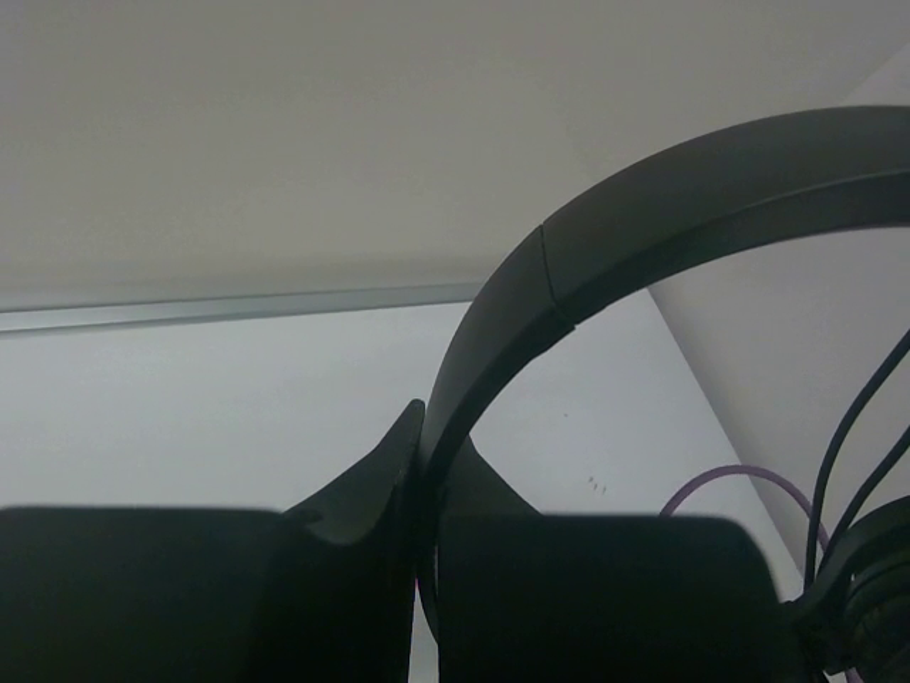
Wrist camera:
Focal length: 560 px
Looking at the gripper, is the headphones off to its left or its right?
right
